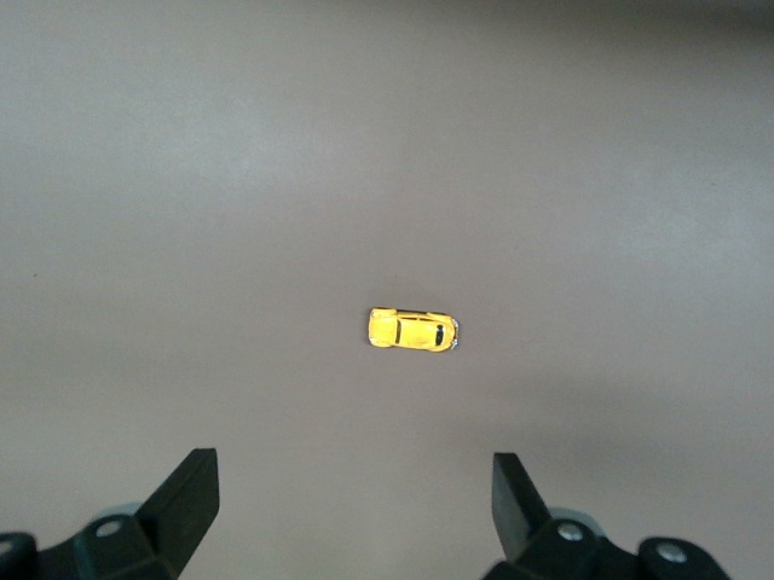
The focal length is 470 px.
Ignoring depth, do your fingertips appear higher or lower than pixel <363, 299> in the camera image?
lower
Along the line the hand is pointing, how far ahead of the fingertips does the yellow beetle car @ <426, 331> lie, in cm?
39.6
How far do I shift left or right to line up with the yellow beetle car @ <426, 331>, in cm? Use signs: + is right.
+5.8
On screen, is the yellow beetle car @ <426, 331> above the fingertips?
yes
